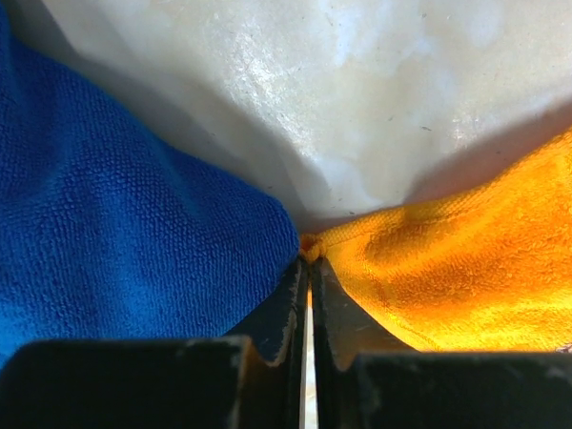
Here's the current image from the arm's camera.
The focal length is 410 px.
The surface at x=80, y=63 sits 130 millimeters from the camera.
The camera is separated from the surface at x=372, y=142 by 120 millimeters.
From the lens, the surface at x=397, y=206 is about 131 millimeters away.
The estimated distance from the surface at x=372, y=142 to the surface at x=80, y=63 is 93 millimeters.
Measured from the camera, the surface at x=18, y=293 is 113 millimeters away.
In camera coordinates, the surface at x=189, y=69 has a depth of 121 millimeters.
